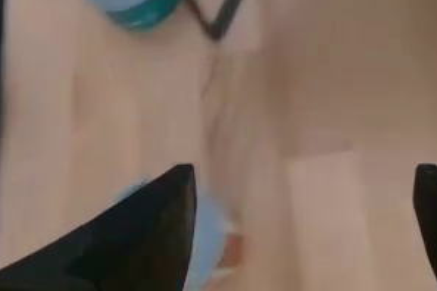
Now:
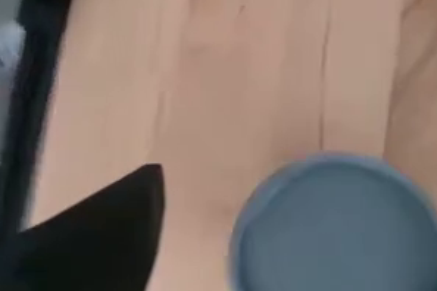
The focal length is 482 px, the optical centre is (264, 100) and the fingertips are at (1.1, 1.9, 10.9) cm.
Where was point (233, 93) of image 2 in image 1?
[110, 165]
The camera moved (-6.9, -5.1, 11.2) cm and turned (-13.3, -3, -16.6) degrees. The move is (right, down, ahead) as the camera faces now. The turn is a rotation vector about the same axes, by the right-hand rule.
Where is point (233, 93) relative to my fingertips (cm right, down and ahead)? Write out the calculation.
Same point in image 1: (110, 165)
Lens distortion: small
Without the rotation = (110, 165) rotated by (13.3, 3, 16.6) degrees = (140, 11)
Parallax in x = 140 - 233 = -93 px
Pixels from centre = 140 - 264 = -124 px
Depth = (focal length * move right - pixels from centre * move ahead) / parallax = (482 * (-6.9) - (-124) * 11.2) / (-93) = (-3325.8 - (-1388.8)) / (-93) = -1937 / (-93) = 20.8 cm
Right of the camera = (x - centre x) * depth / focal length = (233 - 264) * 20.8 / 482 = -1.3 cm
Down from the camera = (y - centre y) * depth / focal length = (93 - 100) * 20.8 / 482 = -0.3 cm
From the fingertips = (right, down, depth) - fingertips = (-1.3, -0.3, 20.8) - (1.1, 1.9, 10.9) = (-2.4, -2.2, 9.9) cm
Is that point where the fingertips would close? no
